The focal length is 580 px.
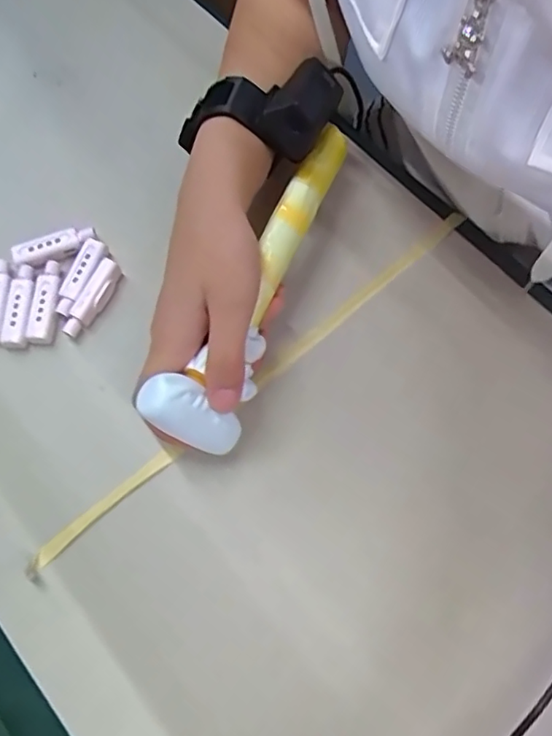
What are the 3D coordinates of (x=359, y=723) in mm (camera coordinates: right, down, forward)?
(44, 186, 303)

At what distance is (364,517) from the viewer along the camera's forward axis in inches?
13.96

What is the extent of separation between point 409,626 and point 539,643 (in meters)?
0.07

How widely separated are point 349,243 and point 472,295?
8.9 centimetres

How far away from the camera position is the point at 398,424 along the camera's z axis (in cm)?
37.1

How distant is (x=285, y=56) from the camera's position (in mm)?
373

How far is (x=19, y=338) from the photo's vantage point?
370 mm

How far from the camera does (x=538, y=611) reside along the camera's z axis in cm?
31.5

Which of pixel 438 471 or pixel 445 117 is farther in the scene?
pixel 438 471

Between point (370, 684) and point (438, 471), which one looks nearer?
point (370, 684)

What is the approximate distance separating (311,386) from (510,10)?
0.22 meters

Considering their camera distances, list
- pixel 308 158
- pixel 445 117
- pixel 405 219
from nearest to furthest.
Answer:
pixel 445 117, pixel 308 158, pixel 405 219

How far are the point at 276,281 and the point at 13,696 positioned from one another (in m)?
0.27

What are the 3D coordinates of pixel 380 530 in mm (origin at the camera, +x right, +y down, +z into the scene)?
(63, 99, 351)

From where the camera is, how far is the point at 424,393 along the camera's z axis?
0.37m

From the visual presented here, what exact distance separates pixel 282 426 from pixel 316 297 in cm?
8.8

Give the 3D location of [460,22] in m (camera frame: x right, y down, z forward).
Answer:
(0.076, -0.141, 0.237)

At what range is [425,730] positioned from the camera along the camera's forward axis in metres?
0.30

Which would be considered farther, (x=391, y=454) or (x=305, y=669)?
(x=391, y=454)

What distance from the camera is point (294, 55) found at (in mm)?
372

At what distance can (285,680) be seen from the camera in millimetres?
318

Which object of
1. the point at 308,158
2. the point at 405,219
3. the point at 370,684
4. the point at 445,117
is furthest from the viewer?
the point at 405,219
